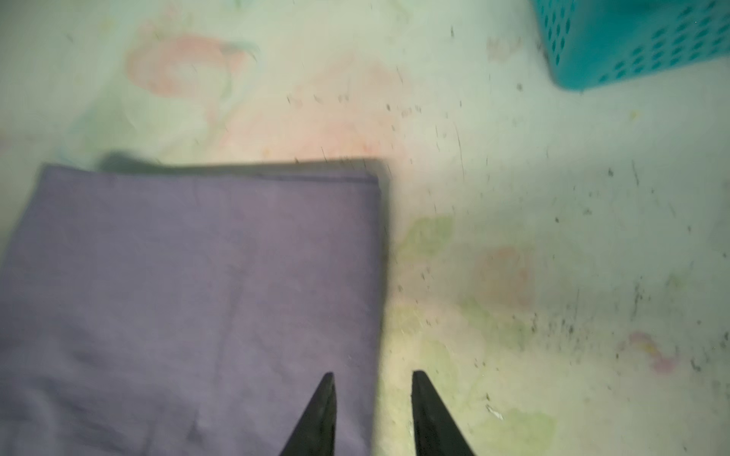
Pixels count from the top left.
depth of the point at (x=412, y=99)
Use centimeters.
about 23.0 cm
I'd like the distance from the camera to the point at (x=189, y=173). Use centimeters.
about 26.5 cm
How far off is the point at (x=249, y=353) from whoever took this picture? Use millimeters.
about 179 mm
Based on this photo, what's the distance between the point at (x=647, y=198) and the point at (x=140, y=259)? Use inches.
about 15.4 in
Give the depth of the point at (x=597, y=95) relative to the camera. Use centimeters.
about 19.9 cm
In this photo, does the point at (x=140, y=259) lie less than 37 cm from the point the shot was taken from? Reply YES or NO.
YES
